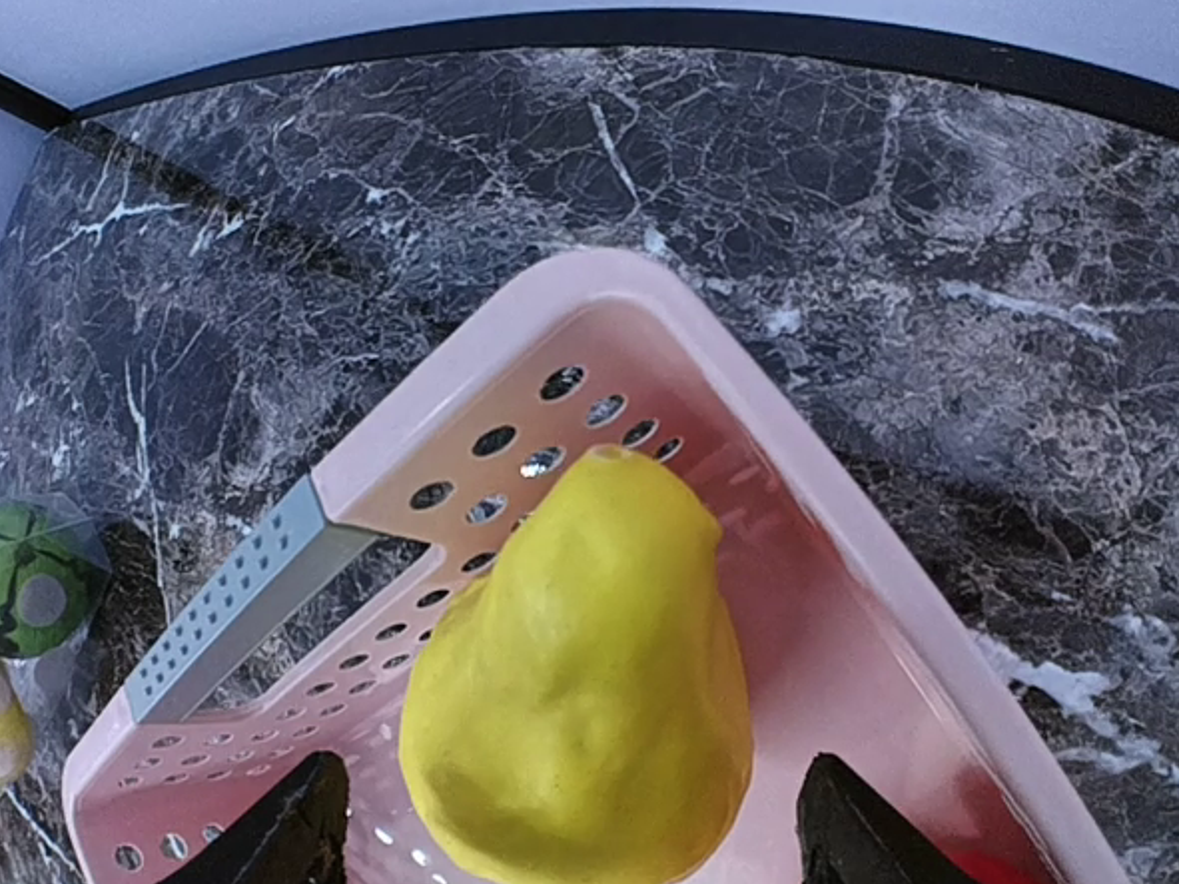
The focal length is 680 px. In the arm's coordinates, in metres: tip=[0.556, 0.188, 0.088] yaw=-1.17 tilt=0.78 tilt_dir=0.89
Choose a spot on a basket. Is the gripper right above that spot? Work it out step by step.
Basket: pixel (593, 348)
Going straight down, the gripper lands at: (574, 795)
Offset right in the picture ≈ 0.006 m
Offset up in the picture ≈ 0.067 m
Picture right, in the arm's axes = (cos(yaw), sin(yaw)) = (cos(-1.17), sin(-1.17)) = (0.390, -0.921)
Picture up, in the arm's axes = (-sin(yaw), cos(yaw)) = (0.921, 0.390)
Move = offset right · picture right + offset up · picture up = 0.006 · (0.390, -0.921) + 0.067 · (0.921, 0.390) = (0.064, 0.021) m
Target = tip + move = (0.556, 0.188) + (0.064, 0.021) = (0.620, 0.209) m
Distance to move = √(0.064² + 0.021²) = 0.067 m
Lined up (within 0.02 m)? 0.067 ≥ 0.02, so no
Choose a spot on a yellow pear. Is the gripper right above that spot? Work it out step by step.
Yellow pear: pixel (579, 741)
Going straight down, the gripper lands at: (574, 795)
Offset right in the picture ≈ 0.003 m
Offset up in the picture ≈ 0.011 m
Picture right, in the arm's axes = (cos(yaw), sin(yaw)) = (cos(-1.17), sin(-1.17)) = (0.390, -0.921)
Picture up, in the arm's axes = (-sin(yaw), cos(yaw)) = (0.921, 0.390)
Move = offset right · picture right + offset up · picture up = 0.003 · (0.390, -0.921) + 0.011 · (0.921, 0.390) = (0.011, 0.002) m
Target = tip + move = (0.556, 0.188) + (0.011, 0.002) = (0.567, 0.190) m
Distance to move = √(0.011² + 0.002²) = 0.011 m
Lined up (within 0.02 m)? 0.011 < 0.02, so yes
